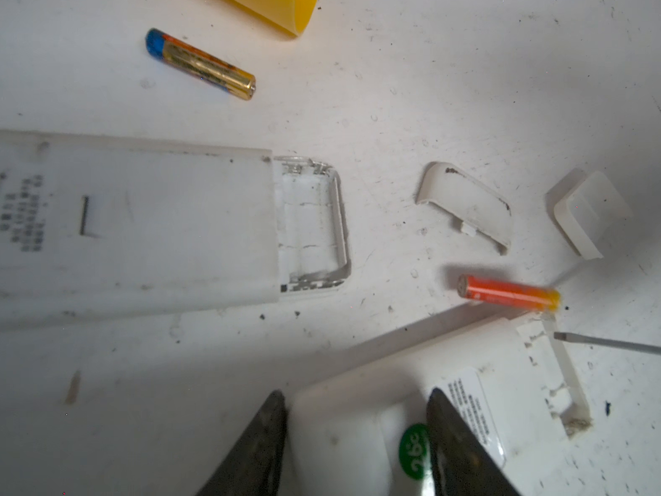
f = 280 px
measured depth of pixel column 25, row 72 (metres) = 0.111
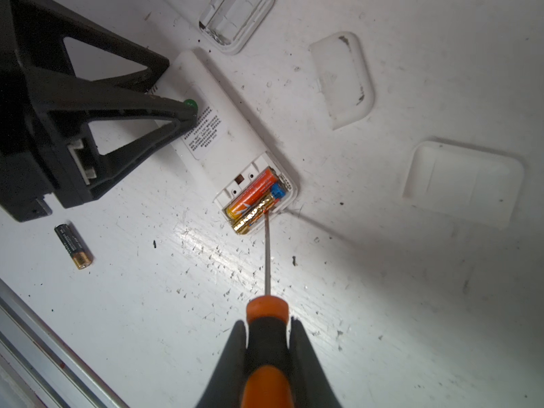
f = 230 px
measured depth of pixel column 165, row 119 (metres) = 0.135
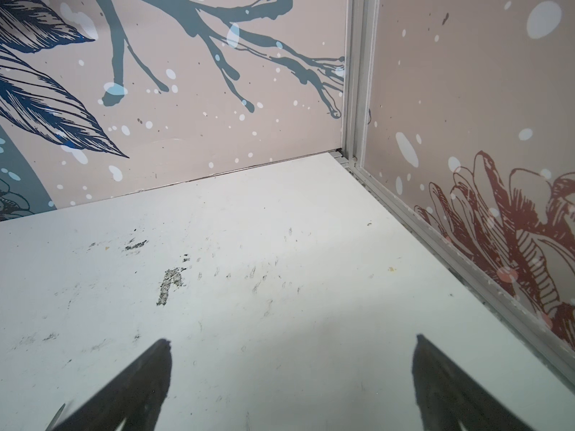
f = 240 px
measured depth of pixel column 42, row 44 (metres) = 0.339
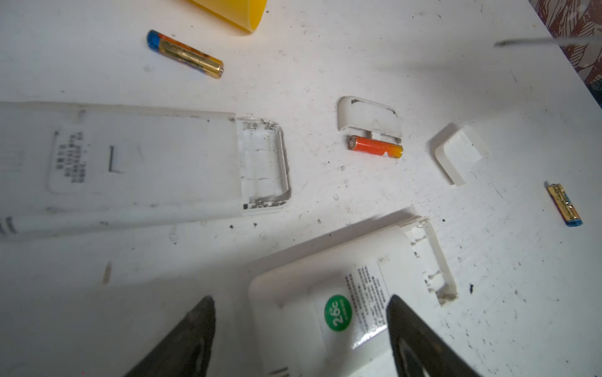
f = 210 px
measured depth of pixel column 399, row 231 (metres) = 0.131
